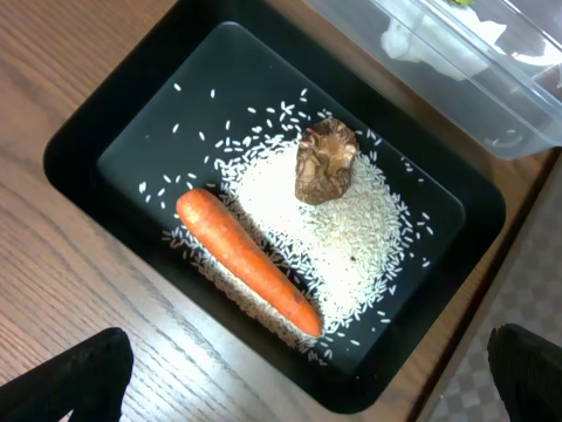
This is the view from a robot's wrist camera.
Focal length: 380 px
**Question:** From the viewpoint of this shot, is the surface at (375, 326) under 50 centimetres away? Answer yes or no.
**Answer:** Yes.

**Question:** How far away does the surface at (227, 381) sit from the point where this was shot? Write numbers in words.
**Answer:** Twenty-eight centimetres.

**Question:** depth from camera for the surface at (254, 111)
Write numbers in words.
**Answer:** Twenty-nine centimetres.

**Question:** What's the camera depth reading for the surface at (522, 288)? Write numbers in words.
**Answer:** Twenty-eight centimetres.

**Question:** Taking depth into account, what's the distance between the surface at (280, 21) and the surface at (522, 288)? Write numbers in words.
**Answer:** Twenty-seven centimetres.

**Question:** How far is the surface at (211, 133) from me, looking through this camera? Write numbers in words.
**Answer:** Twenty-nine centimetres.

